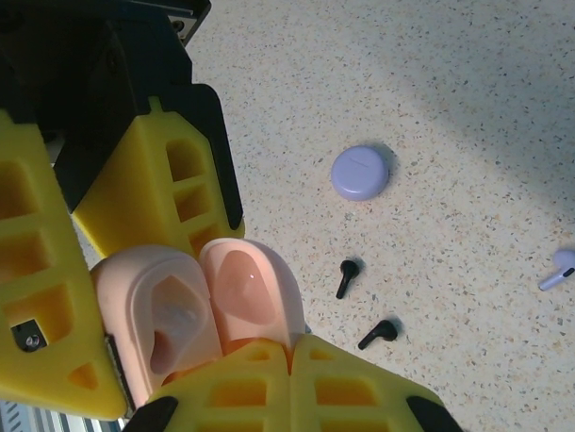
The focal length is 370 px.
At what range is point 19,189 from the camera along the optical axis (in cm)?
6.6

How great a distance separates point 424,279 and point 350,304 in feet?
0.202

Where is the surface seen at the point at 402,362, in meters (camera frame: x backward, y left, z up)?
(-0.273, -0.086, -0.109)

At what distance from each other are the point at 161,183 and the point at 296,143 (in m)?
0.291

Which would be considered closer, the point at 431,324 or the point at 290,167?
the point at 431,324

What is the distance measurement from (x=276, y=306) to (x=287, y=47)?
0.392 m

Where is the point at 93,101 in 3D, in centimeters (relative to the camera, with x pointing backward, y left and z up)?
(-9.7, 5.1, 3.0)

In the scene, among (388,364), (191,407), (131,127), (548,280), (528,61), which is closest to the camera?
(191,407)

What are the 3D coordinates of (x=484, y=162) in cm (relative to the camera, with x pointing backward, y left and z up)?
(-29.3, -15.6, 4.2)

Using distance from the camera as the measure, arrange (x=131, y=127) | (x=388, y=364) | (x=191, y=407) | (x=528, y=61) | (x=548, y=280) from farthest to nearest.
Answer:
(x=528, y=61) > (x=388, y=364) > (x=548, y=280) > (x=131, y=127) > (x=191, y=407)

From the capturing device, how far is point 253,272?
0.084 metres

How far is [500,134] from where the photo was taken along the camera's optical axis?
29.5 centimetres

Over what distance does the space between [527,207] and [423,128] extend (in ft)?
0.340

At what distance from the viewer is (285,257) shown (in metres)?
0.337

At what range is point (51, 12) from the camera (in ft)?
0.253

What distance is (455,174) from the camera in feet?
0.983

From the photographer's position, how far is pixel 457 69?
1.068ft

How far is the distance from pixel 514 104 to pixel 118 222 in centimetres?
31.6

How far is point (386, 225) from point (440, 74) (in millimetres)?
148

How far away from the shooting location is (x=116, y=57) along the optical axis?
8.8 cm

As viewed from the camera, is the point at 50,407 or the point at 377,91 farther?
the point at 377,91

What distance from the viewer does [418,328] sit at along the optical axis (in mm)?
276
